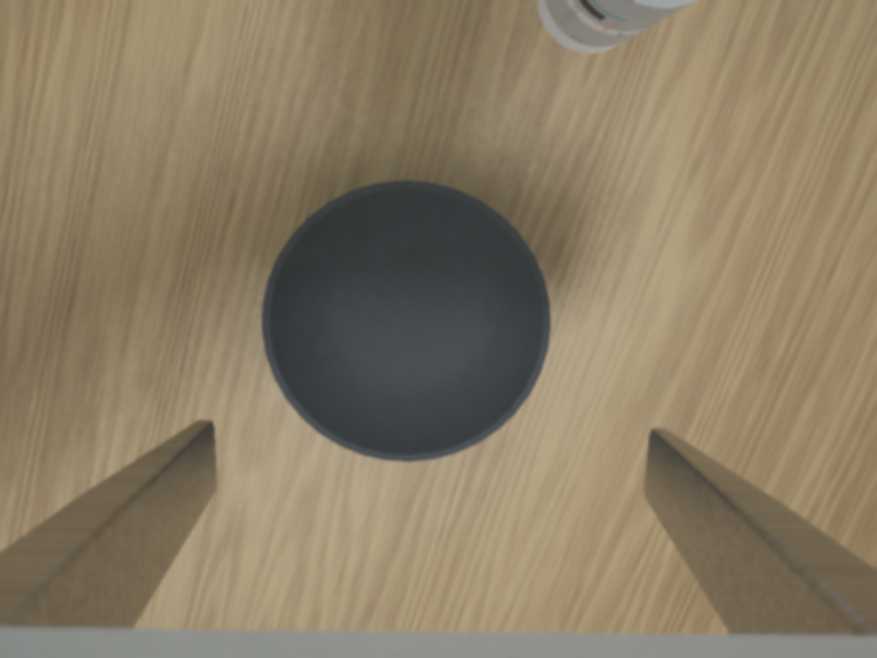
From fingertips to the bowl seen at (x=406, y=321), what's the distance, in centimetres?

The bowl seen at (x=406, y=321) lies roughly 13.8 centimetres from the fingertips.

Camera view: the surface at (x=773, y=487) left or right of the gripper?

To line up with the surface at (x=773, y=487), the gripper must shift right.

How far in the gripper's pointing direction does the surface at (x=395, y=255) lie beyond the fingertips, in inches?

Looking down the gripper's axis, the fingertips are behind the surface at (x=395, y=255) by 5.4 inches.

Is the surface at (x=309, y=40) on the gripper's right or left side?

Horizontally, the surface at (x=309, y=40) is offset from the gripper to the left.

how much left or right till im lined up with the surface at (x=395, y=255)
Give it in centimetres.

The left-right offset of the surface at (x=395, y=255) with respect to the end effector is 1.3 centimetres left.

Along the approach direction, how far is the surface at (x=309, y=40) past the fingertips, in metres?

To be level with the surface at (x=309, y=40), the gripper must still advance 0.140 metres.

